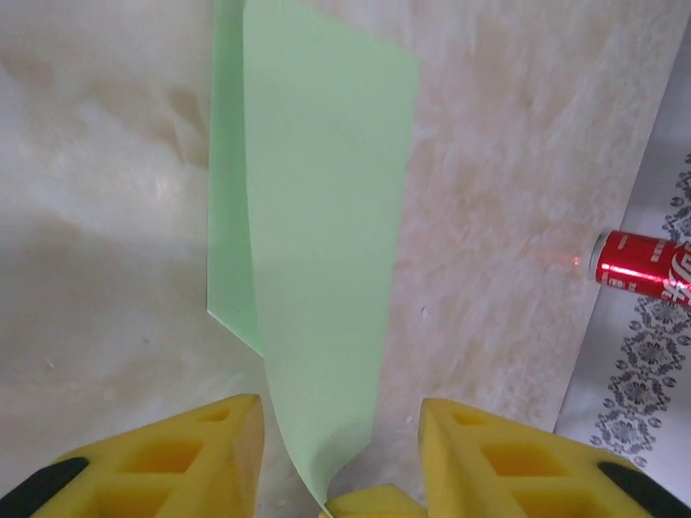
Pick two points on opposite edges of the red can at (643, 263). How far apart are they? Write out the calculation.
Physical span: about 6.3 cm
Opposite edges: (638, 293), (649, 237)
Span in pixels = sqrt((649 - 638)^2 + (293 - 237)^2) = 57 px
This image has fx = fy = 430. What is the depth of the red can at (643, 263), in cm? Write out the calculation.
Distance from the camera = focal length * physical span / span in pixels = 430 * 6.3 / 57 = 47.5 cm
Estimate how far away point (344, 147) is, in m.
0.17
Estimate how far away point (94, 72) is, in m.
0.10
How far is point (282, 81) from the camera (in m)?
0.14
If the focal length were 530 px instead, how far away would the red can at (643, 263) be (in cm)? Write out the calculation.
Distance from the camera = focal length * physical span / span in pixels = 530 * 6.3 / 57 = 58.6 cm
